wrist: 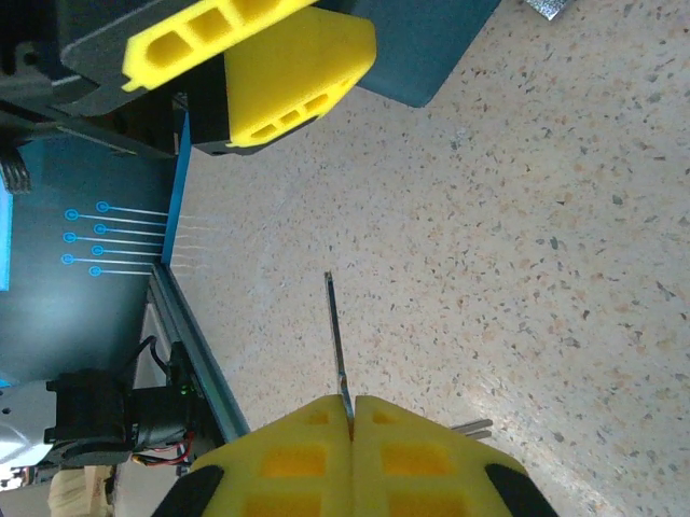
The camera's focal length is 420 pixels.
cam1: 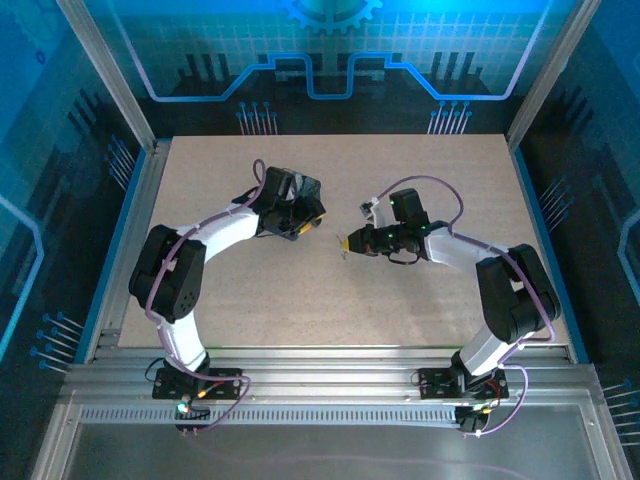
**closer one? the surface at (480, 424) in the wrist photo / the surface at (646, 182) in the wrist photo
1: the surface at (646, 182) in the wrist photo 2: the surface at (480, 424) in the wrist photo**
1

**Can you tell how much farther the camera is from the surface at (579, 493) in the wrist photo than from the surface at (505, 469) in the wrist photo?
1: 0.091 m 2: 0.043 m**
1

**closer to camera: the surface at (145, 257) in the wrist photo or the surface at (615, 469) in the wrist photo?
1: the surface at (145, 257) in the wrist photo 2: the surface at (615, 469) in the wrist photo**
2

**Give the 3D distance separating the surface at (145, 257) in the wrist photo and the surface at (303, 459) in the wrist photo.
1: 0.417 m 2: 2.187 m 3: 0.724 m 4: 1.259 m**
3

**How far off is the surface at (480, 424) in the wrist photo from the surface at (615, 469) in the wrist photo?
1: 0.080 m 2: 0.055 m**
2

